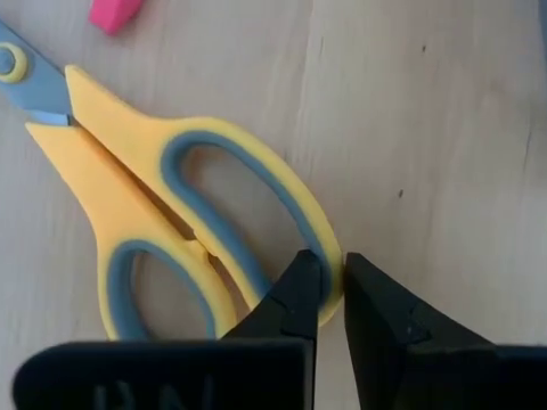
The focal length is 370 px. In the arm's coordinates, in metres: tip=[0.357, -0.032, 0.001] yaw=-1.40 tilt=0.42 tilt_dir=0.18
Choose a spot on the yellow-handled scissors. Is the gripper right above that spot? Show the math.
Yellow-handled scissors: pixel (82, 136)
Going straight down, the gripper lands at: (332, 270)
Gap right in the image ≈ -0.075 m
Gap up in the image ≈ 0.040 m
Image right, in the arm's axes = (cos(yaw), sin(yaw)) = (cos(-1.40), sin(-1.40)) = (0.170, -0.985)
Image up, in the arm's axes = (-sin(yaw), cos(yaw)) = (0.985, 0.170)
Move = gap right · image right + gap up · image up = -0.075 · (0.170, -0.985) + 0.040 · (0.985, 0.170) = (0.027, 0.081) m
Target = tip + move = (0.357, -0.032) + (0.027, 0.081) = (0.384, 0.049) m
Distance to move = √(0.027² + 0.081²) = 0.085 m
Lined up (within 0.02 m)? 0.085 ≥ 0.02, so no
